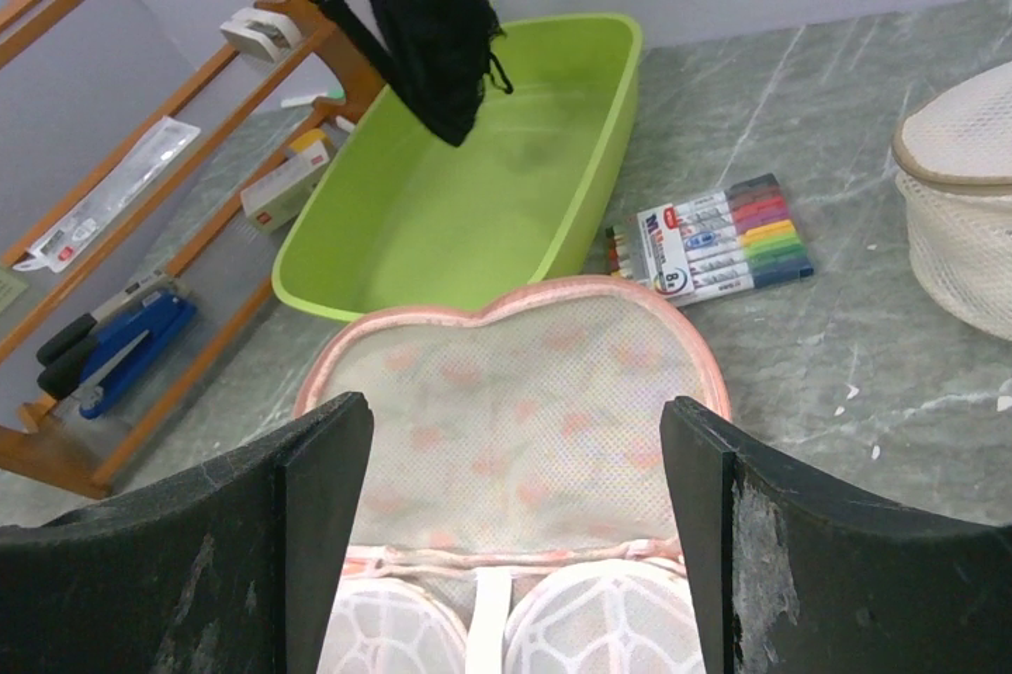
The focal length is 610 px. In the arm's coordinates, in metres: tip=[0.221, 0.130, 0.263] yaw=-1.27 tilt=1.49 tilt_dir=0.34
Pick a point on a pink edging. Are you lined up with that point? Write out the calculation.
Pink edging: at (578, 287)
Where the gripper would land if it went straight down: (686, 611)
Gap right in the picture ≈ -0.032 m
Gap up in the picture ≈ 0.183 m
Picture right, in the arm's axes = (cos(yaw), sin(yaw)) = (cos(-1.27), sin(-1.27)) = (0.296, -0.955)
Picture up, in the arm's axes = (-sin(yaw), cos(yaw)) = (0.955, 0.296)
Move = gap right · picture right + gap up · picture up = -0.032 · (0.296, -0.955) + 0.183 · (0.955, 0.296) = (0.165, 0.085) m
New position = tip + move = (0.221, 0.130) + (0.165, 0.085) = (0.386, 0.215) m
Distance to move = √(0.165² + 0.085²) = 0.186 m
Lined up (within 0.02 m)? 0.186 ≥ 0.02, so no
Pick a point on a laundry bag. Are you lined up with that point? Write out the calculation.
Laundry bag: at (1009, 146)
Where the gripper would land if it went straight down: (686, 611)
Gap right in the picture ≈ 0.221 m
Gap up in the picture ≈ 0.210 m
Picture right, in the arm's axes = (cos(yaw), sin(yaw)) = (cos(-1.27), sin(-1.27)) = (0.296, -0.955)
Picture up, in the arm's axes = (-sin(yaw), cos(yaw)) = (0.955, 0.296)
Move = gap right · picture right + gap up · picture up = 0.221 · (0.296, -0.955) + 0.210 · (0.955, 0.296) = (0.266, -0.149) m
New position = tip + move = (0.221, 0.130) + (0.266, -0.149) = (0.487, -0.019) m
Distance to move = √(0.266² + (-0.149)²) = 0.305 m
Lined up (within 0.02 m)? 0.305 ≥ 0.02, so no
